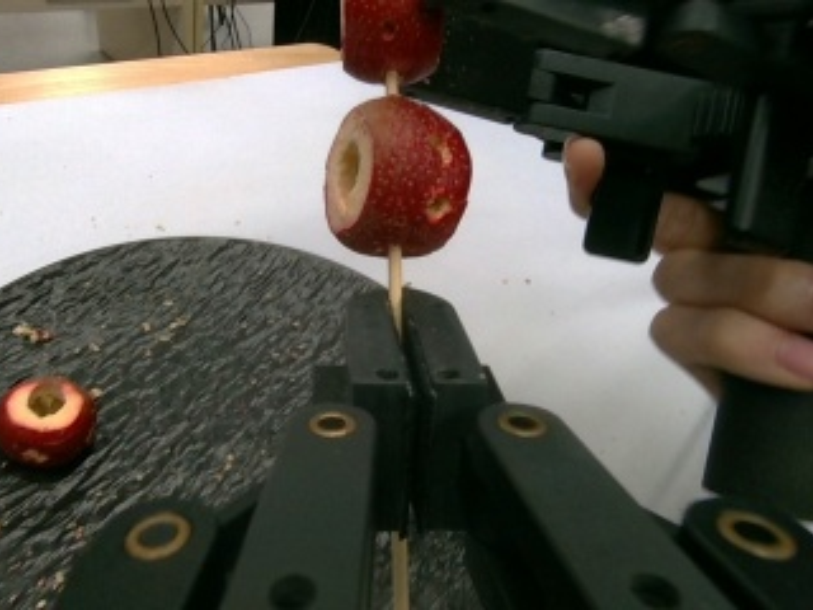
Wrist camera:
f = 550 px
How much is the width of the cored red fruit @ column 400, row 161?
2.5 cm
